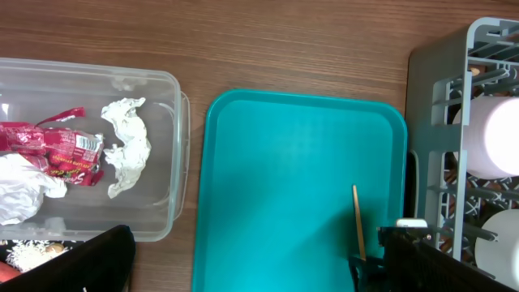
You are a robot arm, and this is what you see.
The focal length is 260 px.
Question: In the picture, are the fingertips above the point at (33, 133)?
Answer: No.

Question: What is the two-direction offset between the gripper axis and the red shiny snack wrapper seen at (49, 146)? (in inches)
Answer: Move the gripper 11.0 in to the left and 3.1 in down.

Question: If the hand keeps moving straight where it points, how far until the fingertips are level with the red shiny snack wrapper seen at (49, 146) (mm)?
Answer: 238 mm from the fingertips.

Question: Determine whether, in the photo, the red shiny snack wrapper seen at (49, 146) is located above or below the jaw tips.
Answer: In the photo, the red shiny snack wrapper seen at (49, 146) is above the jaw tips.

